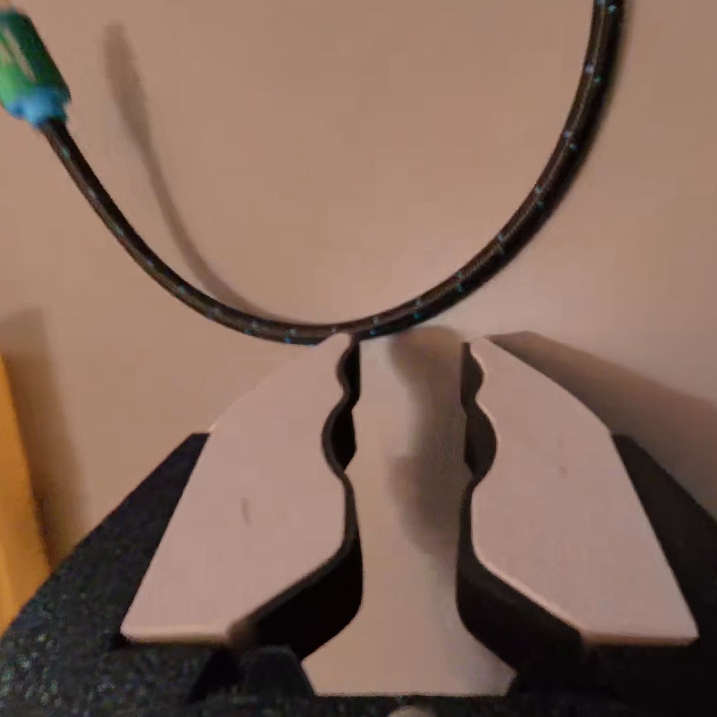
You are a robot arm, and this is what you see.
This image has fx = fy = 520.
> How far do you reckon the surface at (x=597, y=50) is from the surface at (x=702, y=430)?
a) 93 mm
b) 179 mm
a)
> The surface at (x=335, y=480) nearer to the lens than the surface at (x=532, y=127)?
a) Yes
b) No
a)
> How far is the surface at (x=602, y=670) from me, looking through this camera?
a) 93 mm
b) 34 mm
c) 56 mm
c)
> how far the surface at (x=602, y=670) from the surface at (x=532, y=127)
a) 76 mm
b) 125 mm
b)
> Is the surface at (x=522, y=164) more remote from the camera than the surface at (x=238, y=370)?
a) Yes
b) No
b)
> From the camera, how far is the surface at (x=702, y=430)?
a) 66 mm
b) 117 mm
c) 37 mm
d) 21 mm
b)
